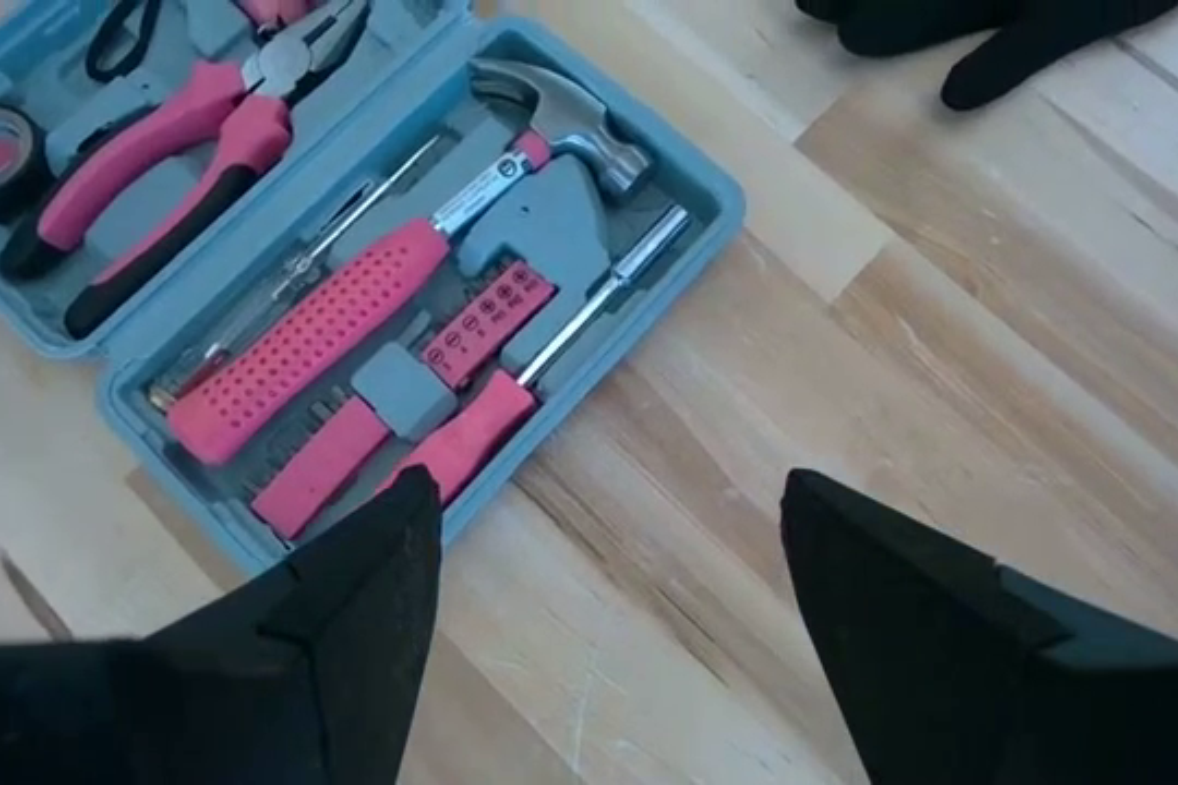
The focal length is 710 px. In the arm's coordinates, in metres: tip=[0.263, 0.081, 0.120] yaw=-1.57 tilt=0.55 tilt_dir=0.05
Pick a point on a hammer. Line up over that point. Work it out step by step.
Hammer: pixel (225, 411)
Spot straight below the gripper: (604, 522)
Offset right in the image ≈ -0.123 m
Offset up in the image ≈ 0.034 m
Image right, in the arm's axes = (cos(yaw), sin(yaw)) = (cos(-1.57), sin(-1.57)) = (0.001, -1.000)
Image up, in the arm's axes = (-sin(yaw), cos(yaw)) = (1.000, 0.001)
Move = offset right * image right + offset up * image up = -0.123 * (0.001, -1.000) + 0.034 * (1.000, 0.001) = (0.034, 0.123) m
Goal = tip + move = (0.263, 0.081) + (0.034, 0.123) = (0.297, 0.204) m
Length of the move = sqrt(0.034^2 + 0.123^2) = 0.128 m
Lined up to begin with (within 0.02 m)? 0.128 >= 0.02, so no
